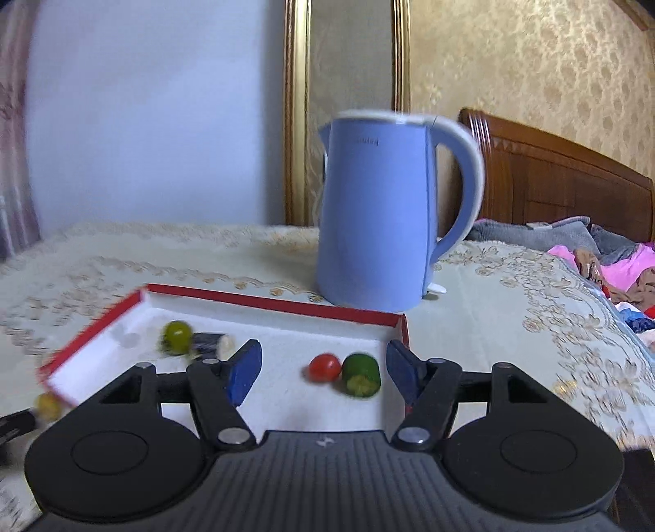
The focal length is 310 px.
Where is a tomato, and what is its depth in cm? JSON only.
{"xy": [324, 367], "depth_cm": 24.6}
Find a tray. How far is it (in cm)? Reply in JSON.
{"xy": [266, 304], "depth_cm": 32.0}
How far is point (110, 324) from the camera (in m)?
0.28
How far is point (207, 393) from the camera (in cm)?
7.3
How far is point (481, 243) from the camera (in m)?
0.59
